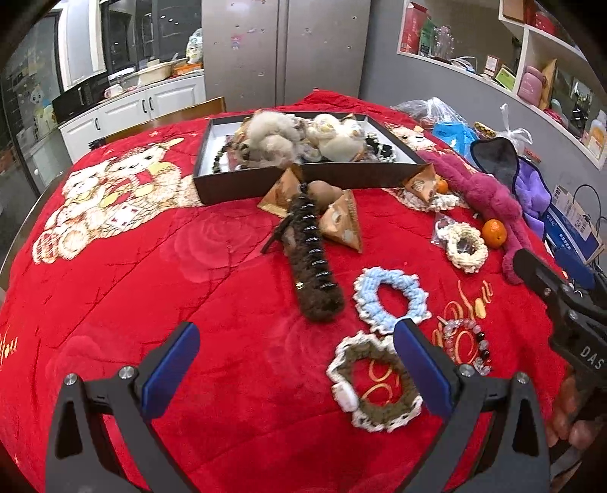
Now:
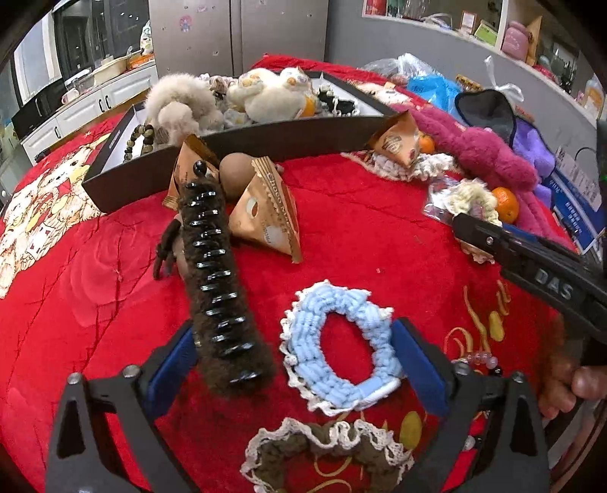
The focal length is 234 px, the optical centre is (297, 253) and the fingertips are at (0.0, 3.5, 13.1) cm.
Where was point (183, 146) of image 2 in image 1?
[287, 169]
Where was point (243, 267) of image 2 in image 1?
[326, 253]
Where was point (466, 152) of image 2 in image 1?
[471, 192]
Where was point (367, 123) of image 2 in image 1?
[403, 169]
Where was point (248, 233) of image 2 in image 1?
[332, 232]
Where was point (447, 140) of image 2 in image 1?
[458, 182]
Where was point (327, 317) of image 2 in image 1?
[380, 283]
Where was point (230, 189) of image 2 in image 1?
[317, 204]
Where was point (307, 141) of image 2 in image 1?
[362, 177]
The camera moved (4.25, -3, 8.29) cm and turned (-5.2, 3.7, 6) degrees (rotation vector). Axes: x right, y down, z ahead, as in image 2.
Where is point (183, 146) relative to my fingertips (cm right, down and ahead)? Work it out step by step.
Same point in image 1: (287, 169)
Lens distortion: too large to triangulate
Depth by eye ≈ 13.0 cm
Right of the camera ≈ -7.6 cm
Down from the camera ≈ -7.2 cm
Offset = (right, down, depth) - fingertips = (-7.6, -7.2, 13.0) - (0.0, 3.5, 13.1) = (-7.6, -10.7, -0.1) cm
If I closed now, would that point be between the fingertips? no
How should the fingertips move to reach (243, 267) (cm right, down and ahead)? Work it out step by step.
Same point in image 1: (326, 253)
Lens distortion: small
Corrected for the turn = (326, 253) rotated by (5.2, -3.7, -6) degrees = (310, 230)
Parallax in x = 310 - 243 = 67 px
Pixels from centre = 310 - 297 = 13 px
Depth = (focal length × move right - pixels from centre × move ahead) / parallax = (234 × 4.25 - 13 × 8.29) / 67 = (994.5 - 107.77) / 67 = 886.73 / 67 = 13.2 cm
Right of the camera = (x - centre x) × depth / focal length = (243 - 297) × 13.2 / 234 = -3.0 cm
Down from the camera = (y - centre y) × depth / focal length = (267 - 253) × 13.2 / 234 = 0.8 cm
Offset = (right, down, depth) - fingertips = (-3.0, 0.8, 13.2) - (0.0, 3.5, 13.1) = (-3.0, -2.7, 0.1) cm
If I closed now, would that point be between the fingertips? no
